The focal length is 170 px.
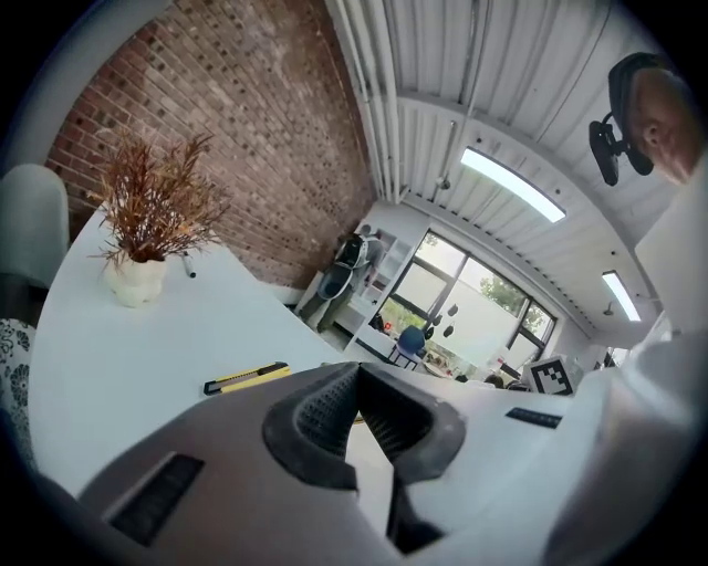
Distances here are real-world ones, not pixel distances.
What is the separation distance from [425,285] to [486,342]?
5.645 feet

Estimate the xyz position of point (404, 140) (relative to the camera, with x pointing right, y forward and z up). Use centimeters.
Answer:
(62.5, 185.6, 189.0)

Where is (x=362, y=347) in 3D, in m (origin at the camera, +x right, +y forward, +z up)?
(0.071, 2.797, -1.185)

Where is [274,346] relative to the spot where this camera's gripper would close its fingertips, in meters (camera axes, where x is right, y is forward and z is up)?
(-0.197, 0.235, -0.099)

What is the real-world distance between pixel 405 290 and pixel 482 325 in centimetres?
173.4

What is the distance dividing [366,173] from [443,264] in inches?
85.81

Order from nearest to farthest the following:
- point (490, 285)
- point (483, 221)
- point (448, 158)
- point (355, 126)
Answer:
point (355, 126)
point (448, 158)
point (483, 221)
point (490, 285)

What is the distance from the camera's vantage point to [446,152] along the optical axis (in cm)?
169.7

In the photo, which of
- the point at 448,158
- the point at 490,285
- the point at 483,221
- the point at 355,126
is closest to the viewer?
the point at 355,126

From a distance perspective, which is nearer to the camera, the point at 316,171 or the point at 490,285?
the point at 316,171

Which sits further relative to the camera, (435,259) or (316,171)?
(435,259)

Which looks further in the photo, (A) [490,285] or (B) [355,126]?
(A) [490,285]

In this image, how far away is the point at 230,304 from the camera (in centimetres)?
37.1

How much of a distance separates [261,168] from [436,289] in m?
3.215

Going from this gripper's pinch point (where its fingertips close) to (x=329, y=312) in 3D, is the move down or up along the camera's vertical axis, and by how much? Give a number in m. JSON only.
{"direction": "down", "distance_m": 0.351}

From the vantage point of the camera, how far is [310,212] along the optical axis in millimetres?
1831

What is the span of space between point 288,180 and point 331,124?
72.1cm

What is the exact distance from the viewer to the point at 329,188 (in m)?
1.851

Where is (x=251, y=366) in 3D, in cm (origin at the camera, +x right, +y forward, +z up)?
(-18.7, 24.7, -15.3)

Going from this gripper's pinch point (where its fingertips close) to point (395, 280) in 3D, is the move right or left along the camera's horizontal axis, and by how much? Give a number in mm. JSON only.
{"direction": "right", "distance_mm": 607}

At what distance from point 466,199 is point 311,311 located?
2.863 m

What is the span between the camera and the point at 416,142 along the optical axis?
5.890ft

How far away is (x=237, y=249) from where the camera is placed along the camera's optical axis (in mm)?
1266

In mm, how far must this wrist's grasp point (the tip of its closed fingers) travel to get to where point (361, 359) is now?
2520

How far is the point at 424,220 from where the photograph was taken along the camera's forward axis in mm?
2903

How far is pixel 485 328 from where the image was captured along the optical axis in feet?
9.172

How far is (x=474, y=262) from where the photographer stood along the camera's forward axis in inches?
116.85
